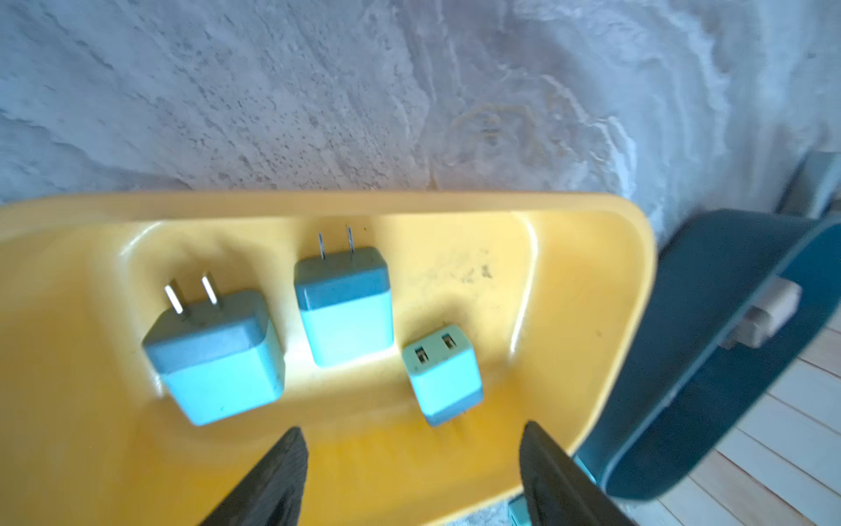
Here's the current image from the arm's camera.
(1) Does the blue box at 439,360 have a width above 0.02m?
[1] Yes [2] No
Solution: [1]
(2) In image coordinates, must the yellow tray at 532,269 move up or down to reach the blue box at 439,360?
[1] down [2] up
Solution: [1]
